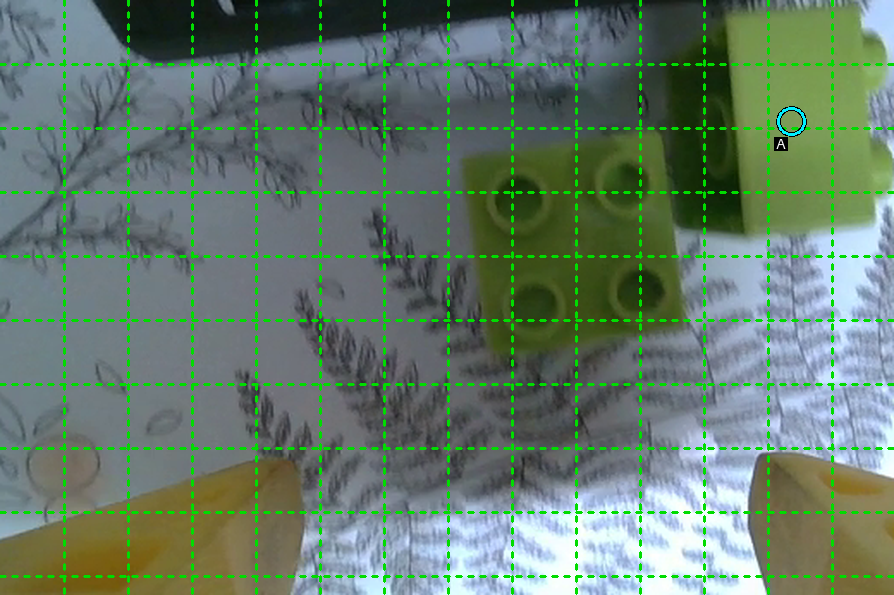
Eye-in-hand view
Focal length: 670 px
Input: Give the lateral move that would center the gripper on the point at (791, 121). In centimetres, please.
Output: 3.6 centimeters right to line up with the point at (791, 121).
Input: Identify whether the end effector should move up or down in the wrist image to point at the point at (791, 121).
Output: I'd say up.
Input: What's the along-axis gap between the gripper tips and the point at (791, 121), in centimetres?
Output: Approx. 2.1 centimeters.
